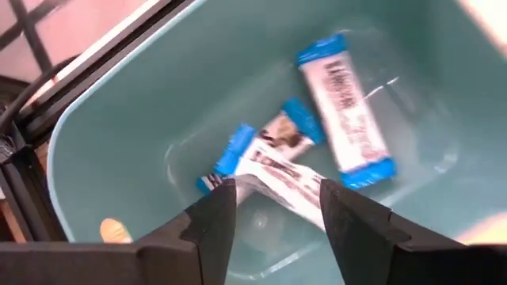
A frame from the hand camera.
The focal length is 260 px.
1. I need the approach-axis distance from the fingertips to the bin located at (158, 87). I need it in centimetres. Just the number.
4.3
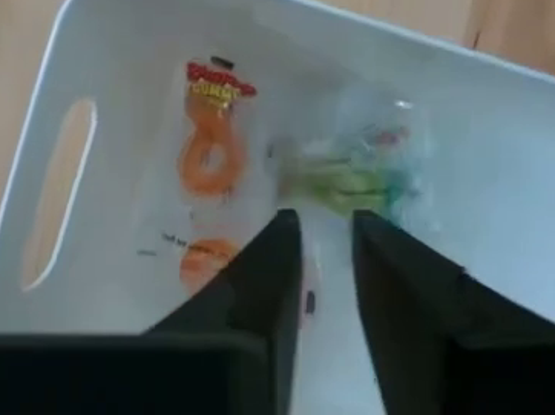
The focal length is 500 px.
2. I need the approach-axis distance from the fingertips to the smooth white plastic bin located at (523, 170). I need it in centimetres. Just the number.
7.8
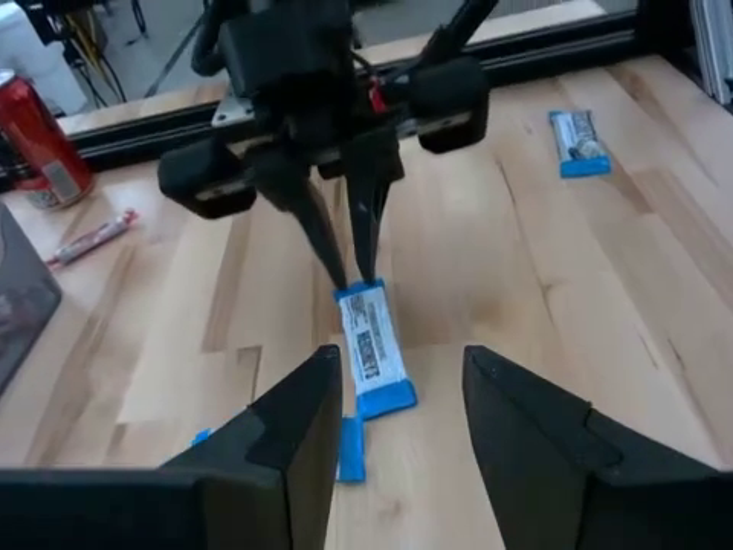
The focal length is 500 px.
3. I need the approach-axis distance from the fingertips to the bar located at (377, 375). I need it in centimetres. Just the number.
14.0
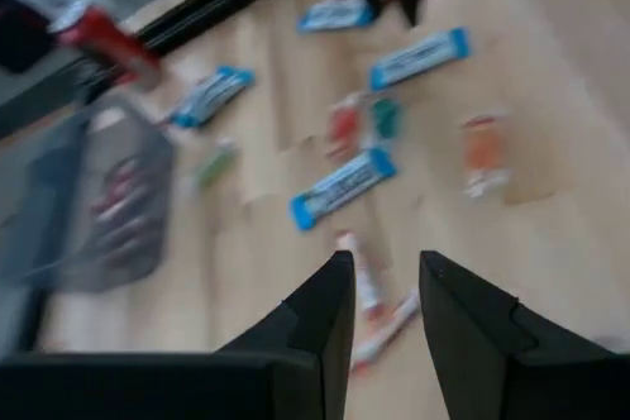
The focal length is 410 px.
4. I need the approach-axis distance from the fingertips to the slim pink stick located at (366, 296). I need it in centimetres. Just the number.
15.2
